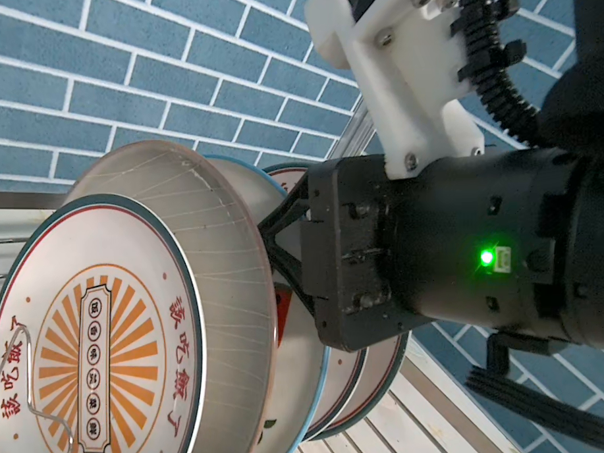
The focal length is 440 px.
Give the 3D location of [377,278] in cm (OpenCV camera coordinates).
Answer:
(2.5, 1.8, 16.3)

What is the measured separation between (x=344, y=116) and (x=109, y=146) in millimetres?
406

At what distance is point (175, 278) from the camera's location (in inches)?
8.31

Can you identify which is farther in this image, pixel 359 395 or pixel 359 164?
pixel 359 395

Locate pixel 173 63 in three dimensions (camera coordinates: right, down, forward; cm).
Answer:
(-15.7, -17.8, 52.8)

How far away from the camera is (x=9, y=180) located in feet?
1.524

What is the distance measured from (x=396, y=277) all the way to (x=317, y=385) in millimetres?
81

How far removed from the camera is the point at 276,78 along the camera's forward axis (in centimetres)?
64.7

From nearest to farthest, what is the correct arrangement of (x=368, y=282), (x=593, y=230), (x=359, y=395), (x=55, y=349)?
1. (x=593, y=230)
2. (x=368, y=282)
3. (x=55, y=349)
4. (x=359, y=395)

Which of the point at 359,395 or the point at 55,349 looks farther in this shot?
the point at 359,395

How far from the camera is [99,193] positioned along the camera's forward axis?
24.1 cm

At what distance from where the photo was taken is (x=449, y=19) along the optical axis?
0.166m

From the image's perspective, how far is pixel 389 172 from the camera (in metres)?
0.166

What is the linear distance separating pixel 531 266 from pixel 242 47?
52.9cm

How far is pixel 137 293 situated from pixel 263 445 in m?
0.099

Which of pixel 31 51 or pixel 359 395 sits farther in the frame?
pixel 31 51

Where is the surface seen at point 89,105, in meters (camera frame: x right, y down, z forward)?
(-0.244, -0.129, 0.484)

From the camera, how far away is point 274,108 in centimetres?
67.6

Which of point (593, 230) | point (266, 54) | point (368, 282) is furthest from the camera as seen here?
point (266, 54)

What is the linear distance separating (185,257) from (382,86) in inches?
4.19

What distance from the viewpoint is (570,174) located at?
0.394 ft

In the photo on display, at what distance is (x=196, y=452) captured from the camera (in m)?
0.186

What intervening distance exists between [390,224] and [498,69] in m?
0.052
